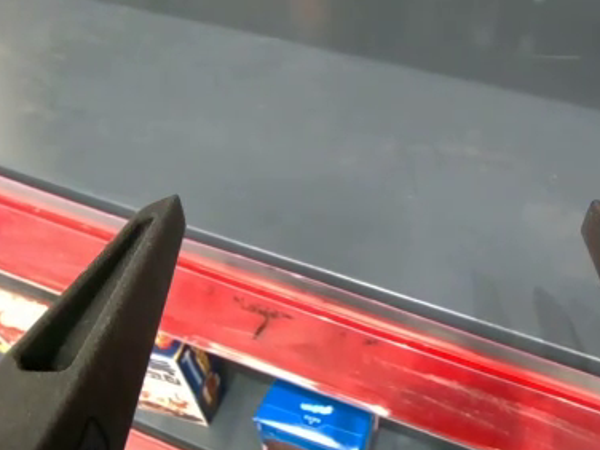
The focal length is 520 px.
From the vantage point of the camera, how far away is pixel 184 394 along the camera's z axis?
51.0cm

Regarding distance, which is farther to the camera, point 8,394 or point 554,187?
point 554,187

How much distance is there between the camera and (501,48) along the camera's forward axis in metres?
0.260

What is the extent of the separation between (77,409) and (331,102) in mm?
190

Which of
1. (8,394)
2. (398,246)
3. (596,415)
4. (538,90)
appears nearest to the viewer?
(8,394)

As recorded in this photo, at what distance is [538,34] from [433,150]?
0.351 ft

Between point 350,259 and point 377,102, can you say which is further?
point 377,102

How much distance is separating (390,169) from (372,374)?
0.269ft

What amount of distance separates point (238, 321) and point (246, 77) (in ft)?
0.399

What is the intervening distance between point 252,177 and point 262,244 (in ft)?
0.113

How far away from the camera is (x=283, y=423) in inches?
16.98

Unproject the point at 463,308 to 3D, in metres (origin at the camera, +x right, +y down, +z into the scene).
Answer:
(0.055, 0.028, 0.173)

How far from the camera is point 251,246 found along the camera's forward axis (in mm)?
195

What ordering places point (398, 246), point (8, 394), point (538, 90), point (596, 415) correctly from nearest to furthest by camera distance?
point (8, 394)
point (596, 415)
point (398, 246)
point (538, 90)

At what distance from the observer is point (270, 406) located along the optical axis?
44.0 cm

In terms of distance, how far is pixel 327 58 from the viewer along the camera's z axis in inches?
10.34

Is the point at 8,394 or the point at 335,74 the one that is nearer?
the point at 8,394

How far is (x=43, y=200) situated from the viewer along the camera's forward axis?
0.715 ft

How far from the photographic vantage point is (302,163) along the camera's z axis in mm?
219

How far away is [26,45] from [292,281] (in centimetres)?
20.0

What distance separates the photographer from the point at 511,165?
0.694 ft

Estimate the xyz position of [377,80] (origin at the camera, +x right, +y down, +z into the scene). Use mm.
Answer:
(37, -69, 250)

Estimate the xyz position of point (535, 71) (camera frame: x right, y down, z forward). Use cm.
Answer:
(11.5, -7.5, 24.8)
